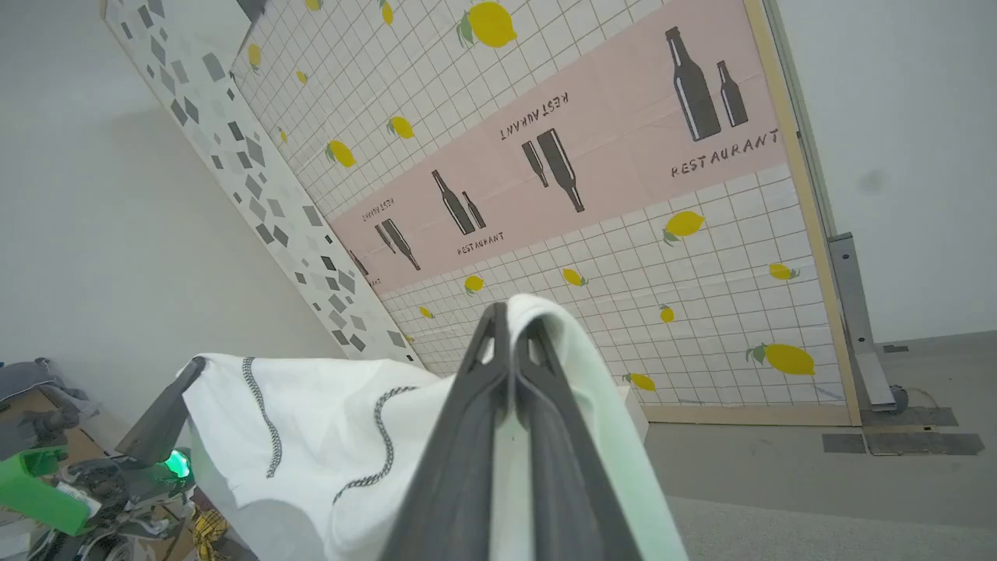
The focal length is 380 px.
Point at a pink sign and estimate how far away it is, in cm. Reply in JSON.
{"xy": [645, 125], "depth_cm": 70.3}
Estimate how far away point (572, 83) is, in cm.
72.5
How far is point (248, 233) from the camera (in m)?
1.64
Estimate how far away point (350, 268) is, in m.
1.40
